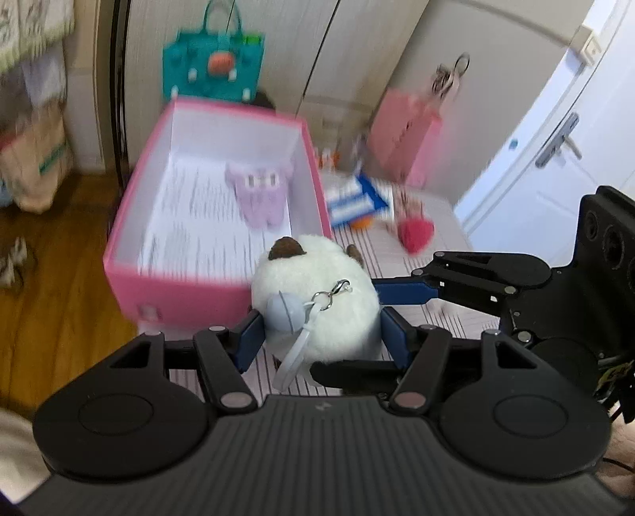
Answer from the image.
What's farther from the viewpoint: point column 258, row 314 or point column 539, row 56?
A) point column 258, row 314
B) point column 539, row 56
B)
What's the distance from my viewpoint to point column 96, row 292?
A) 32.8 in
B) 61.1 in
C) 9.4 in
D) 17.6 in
A)
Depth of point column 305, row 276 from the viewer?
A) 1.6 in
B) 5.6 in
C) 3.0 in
B)
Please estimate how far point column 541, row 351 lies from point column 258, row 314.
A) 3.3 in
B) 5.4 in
B)
